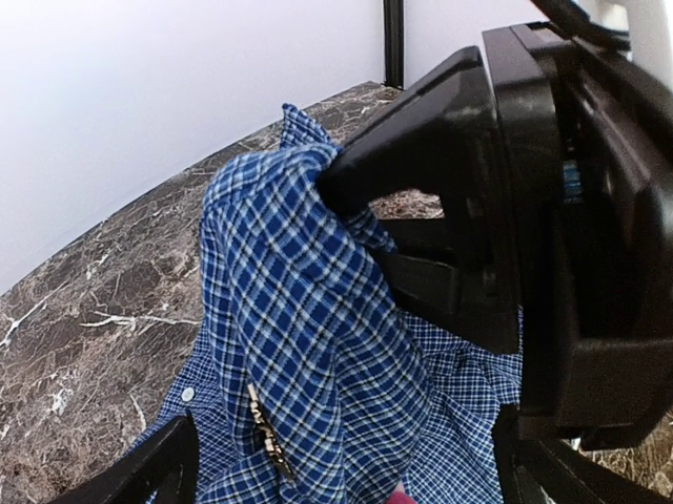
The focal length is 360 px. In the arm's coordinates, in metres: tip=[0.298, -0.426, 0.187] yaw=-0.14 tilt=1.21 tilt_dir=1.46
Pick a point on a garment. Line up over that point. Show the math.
Garment: pixel (305, 315)
Going straight down, the gripper lands at: (340, 440)
Offset right in the picture ≈ -0.005 m
Offset up in the picture ≈ 0.019 m
Picture right, in the arm's axes = (cos(yaw), sin(yaw)) = (cos(-0.14), sin(-0.14)) = (0.990, -0.140)
Picture up, in the arm's axes = (-sin(yaw), cos(yaw)) = (0.140, 0.990)
Move = offset right × picture right + offset up × picture up = -0.005 × (0.990, -0.140) + 0.019 × (0.140, 0.990) = (-0.002, 0.020) m
Target = tip + move = (0.298, -0.426) + (-0.002, 0.020) = (0.296, -0.406) m
Distance to move = √((-0.002)² + 0.020²) = 0.02010 m
Already lined up (within 0.02 m)? 0.02010 ≥ 0.02, so no
